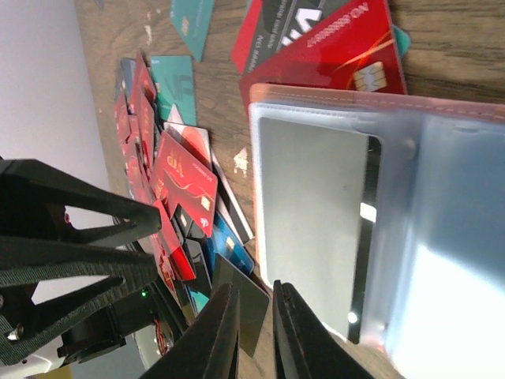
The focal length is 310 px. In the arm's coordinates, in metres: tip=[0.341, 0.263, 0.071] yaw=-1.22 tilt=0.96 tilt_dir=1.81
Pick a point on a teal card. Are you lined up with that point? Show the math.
Teal card: pixel (172, 70)
Where the gripper would land if lowered vertically: (338, 261)
Gap right in the picture: about -0.187 m
Gap up in the picture: about 0.072 m
Picture right, in the arm's axes = (cos(yaw), sin(yaw)) = (cos(-1.22), sin(-1.22)) = (0.344, -0.939)
Picture up, in the arm's axes = (-sin(yaw), cos(yaw)) = (0.939, 0.344)
Move = gap right * picture right + gap up * picture up = -0.187 * (0.344, -0.939) + 0.072 * (0.939, 0.344) = (0.003, 0.200) m
Goal = tip + move = (0.341, 0.263) + (0.003, 0.200) = (0.344, 0.463) m
Length of the move = sqrt(0.003^2 + 0.200^2) = 0.200 m
Lined up (within 0.02 m)? 0.200 >= 0.02, so no
